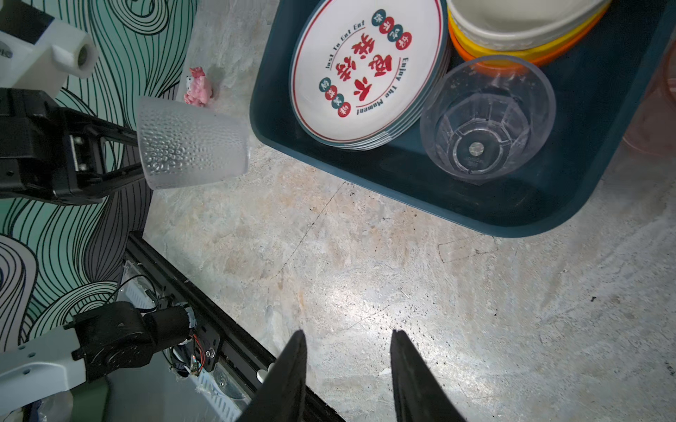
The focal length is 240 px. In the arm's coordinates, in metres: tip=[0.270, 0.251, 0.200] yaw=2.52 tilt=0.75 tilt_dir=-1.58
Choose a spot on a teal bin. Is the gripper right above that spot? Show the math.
Teal bin: pixel (402, 175)
Spot straight below the gripper: (344, 343)
Error right in the picture ≈ -0.021 m, ignoring height (the point only appears right of the landing spot because of the viewpoint)
Error up in the picture ≈ 0.109 m
Picture right, in the arm's axes = (cos(yaw), sin(yaw)) = (cos(2.52), sin(2.52)) = (-0.813, 0.582)
Picture up, in the arm's axes = (-sin(yaw), cos(yaw)) = (-0.582, -0.813)
Move = error right × picture right + error up × picture up = -0.021 × (-0.813, 0.582) + 0.109 × (-0.582, -0.813) = (-0.046, -0.101) m
Goal = tip + move = (0.270, 0.251) + (-0.046, -0.101) = (0.224, 0.150) m
Length of the move = √((-0.046)² + (-0.101)²) = 0.111 m
Lined up (within 0.02 m)? 0.111 ≥ 0.02, so no
